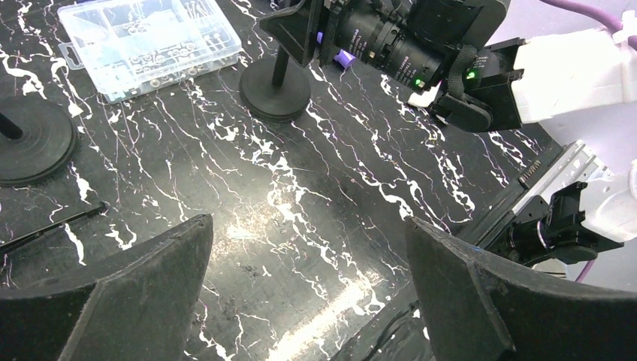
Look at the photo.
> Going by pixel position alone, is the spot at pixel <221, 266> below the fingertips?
Yes.
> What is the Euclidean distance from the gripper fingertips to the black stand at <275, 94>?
0.374 meters.
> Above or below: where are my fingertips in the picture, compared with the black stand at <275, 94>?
Below.
